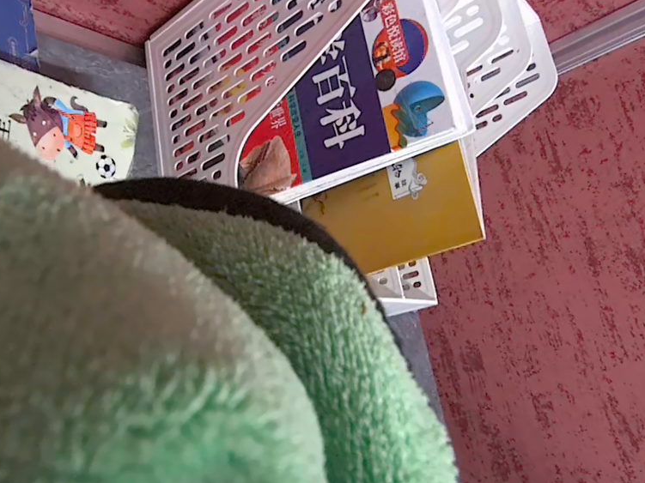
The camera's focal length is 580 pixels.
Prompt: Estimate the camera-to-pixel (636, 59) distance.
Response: approx. 78.6 cm

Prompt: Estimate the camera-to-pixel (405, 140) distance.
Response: approx. 42.5 cm

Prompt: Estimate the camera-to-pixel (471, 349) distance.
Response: approx. 89.0 cm

